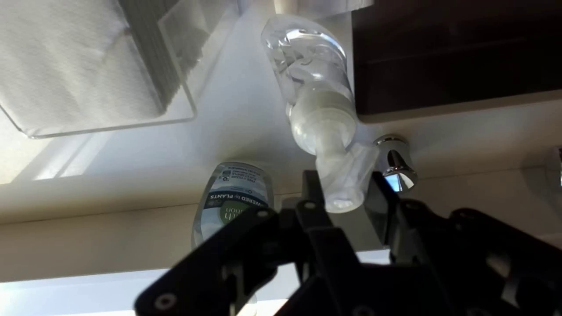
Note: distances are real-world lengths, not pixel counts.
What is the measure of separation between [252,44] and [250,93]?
55 mm

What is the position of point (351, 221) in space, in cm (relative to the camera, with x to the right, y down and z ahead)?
(8.1, 7.5, 38.5)

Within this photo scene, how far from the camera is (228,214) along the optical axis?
0.344 meters

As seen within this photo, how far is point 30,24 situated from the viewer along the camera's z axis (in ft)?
0.428

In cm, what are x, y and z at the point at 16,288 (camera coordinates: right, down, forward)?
(-34.6, 16.8, 41.8)

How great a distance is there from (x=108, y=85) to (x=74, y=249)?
1.268ft

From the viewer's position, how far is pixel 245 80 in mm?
342

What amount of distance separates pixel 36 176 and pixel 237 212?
0.993 ft

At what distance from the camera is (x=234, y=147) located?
0.399 metres

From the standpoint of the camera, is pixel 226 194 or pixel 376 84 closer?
pixel 226 194

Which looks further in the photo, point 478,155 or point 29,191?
point 29,191

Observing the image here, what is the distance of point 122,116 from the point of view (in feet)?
0.508

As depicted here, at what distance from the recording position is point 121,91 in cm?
14.6

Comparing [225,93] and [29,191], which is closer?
[225,93]

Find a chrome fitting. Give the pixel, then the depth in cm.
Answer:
(396, 163), 35.3 cm

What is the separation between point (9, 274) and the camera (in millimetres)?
417

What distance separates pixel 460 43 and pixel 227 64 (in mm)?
359

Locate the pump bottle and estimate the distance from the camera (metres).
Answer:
[307, 66], 0.240 metres

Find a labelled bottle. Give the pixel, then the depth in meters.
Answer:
(235,199), 0.361 meters

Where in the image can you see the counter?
(228,105)

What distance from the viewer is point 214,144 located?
1.303 ft
